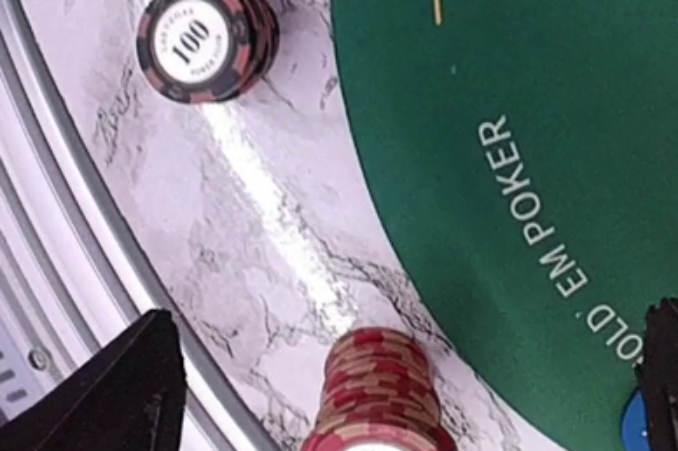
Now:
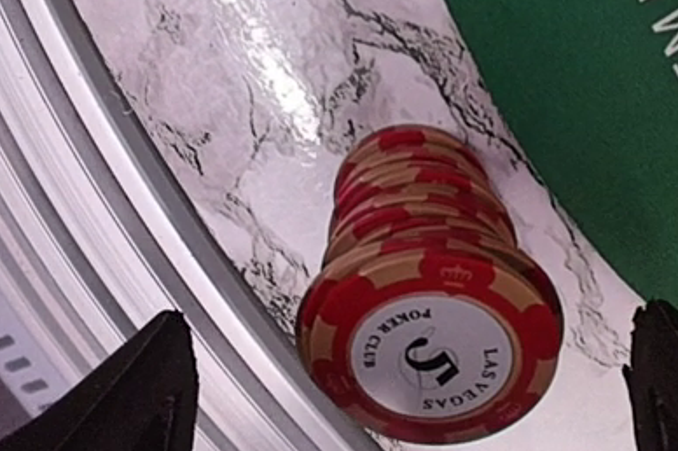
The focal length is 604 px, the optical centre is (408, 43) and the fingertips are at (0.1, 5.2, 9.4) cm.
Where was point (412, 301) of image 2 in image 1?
[364, 446]
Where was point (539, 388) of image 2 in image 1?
out of view
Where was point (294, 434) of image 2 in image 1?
out of view
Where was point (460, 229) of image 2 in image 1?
[395, 404]
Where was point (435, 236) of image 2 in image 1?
[378, 410]
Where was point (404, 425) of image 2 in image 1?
out of view
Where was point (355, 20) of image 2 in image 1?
[335, 260]
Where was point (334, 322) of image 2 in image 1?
out of view
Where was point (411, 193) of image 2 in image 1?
[369, 379]
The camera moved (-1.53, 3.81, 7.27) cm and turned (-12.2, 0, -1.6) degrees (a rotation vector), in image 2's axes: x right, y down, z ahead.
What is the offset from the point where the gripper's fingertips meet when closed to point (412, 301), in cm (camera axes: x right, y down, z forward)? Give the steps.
Match in image 1: (364, 446)
Lens distortion: too large to triangulate
Depth ≈ 8.4 cm
Right of the camera ≈ 0.1 cm
Down from the camera ≈ 3.9 cm
Offset = (right, down, depth) − fingertips = (0.1, 3.9, 8.4) − (0.1, 5.2, 9.4) = (0.0, -1.3, -1.0) cm
Is that point where the fingertips would close? maybe
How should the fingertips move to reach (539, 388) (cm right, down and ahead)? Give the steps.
Match in image 1: out of view, so can't triangulate
Depth ≈ 8.6 cm
Right of the camera ≈ 2.1 cm
Down from the camera ≈ 5.6 cm
Offset = (right, down, depth) − fingertips = (2.1, 5.6, 8.6) − (0.1, 5.2, 9.4) = (2.0, 0.4, -0.8) cm
Is that point where the fingertips would close? maybe
